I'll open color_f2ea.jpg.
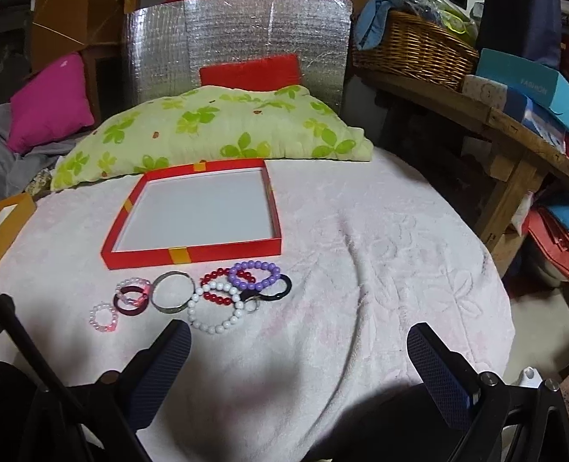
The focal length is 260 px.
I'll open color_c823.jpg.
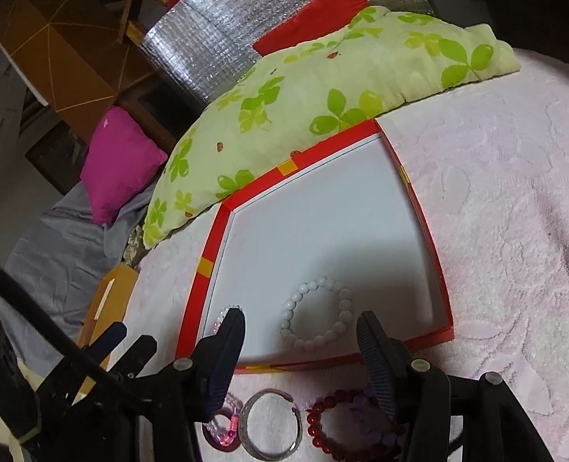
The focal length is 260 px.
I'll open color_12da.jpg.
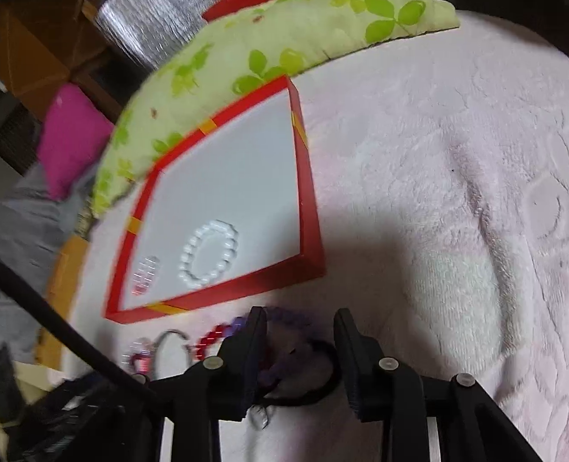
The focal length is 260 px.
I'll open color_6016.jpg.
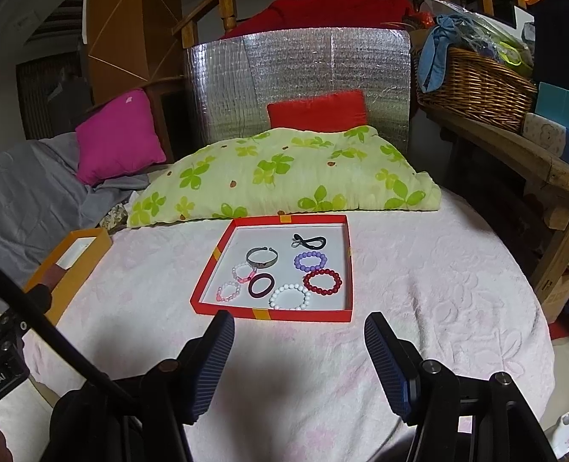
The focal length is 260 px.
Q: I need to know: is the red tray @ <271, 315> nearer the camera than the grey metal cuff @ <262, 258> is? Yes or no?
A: yes
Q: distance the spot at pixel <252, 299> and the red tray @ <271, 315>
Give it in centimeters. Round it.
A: 6
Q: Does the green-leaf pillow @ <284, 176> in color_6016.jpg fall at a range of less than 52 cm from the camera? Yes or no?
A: no
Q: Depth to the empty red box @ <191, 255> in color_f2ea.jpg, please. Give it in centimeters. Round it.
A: 33
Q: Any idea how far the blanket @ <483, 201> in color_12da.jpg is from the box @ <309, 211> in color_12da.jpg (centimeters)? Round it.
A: 12
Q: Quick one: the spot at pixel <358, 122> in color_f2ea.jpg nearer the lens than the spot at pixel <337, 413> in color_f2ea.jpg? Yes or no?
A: no
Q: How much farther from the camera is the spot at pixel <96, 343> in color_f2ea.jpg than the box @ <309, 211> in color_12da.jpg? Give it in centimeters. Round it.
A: 6
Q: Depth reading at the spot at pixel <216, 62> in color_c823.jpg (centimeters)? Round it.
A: 84
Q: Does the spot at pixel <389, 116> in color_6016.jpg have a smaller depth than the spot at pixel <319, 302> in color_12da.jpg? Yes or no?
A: no
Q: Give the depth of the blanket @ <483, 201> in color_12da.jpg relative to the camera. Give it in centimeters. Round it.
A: 13
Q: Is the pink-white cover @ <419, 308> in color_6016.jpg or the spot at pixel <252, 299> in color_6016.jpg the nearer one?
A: pink-white cover @ <419, 308> in color_6016.jpg
